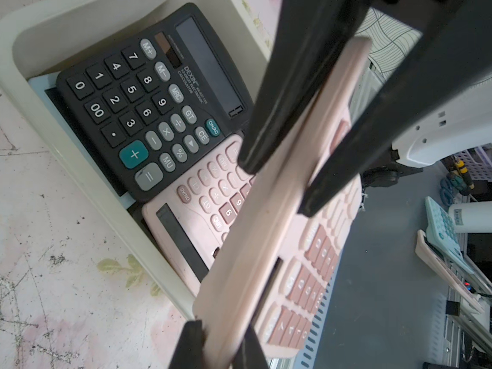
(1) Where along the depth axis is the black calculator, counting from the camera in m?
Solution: 0.255 metres.
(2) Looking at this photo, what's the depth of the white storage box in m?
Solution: 0.199 metres.
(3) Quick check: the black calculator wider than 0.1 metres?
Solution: Yes.
